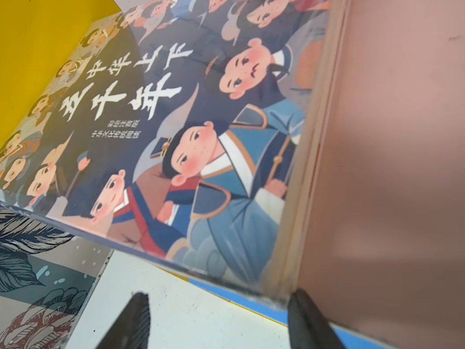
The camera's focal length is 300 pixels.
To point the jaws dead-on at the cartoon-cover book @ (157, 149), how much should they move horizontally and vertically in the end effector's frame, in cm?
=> left 2.5 cm / up 2.4 cm
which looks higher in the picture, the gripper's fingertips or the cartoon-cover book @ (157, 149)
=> the cartoon-cover book @ (157, 149)
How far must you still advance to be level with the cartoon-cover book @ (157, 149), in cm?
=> 5.2 cm
